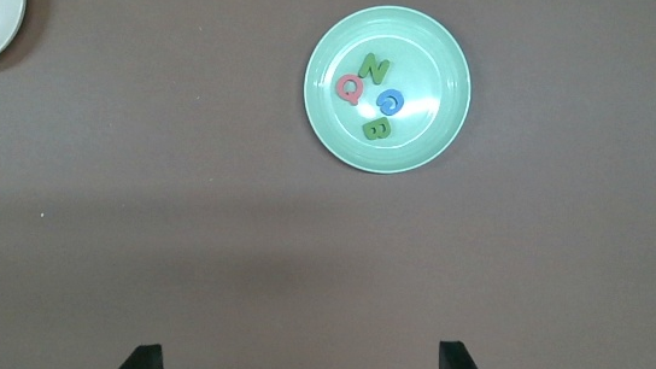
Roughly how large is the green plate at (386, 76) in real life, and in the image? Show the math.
Physical size ~ 19.8 cm
Edge pixels: (387, 6), (387, 173)
Size in pixels = 173 - 6 = 167 px
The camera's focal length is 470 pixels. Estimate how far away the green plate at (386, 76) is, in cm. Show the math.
Distance from the camera = focal length * physical size / size in pixels = 470 * 19.8 / 167 = 55.7 cm
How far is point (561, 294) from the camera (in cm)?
58.1
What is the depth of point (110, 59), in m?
0.599
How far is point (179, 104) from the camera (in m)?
0.597
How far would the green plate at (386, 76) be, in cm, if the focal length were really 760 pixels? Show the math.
Distance from the camera = focal length * physical size / size in pixels = 760 * 19.8 / 167 = 90.1 cm
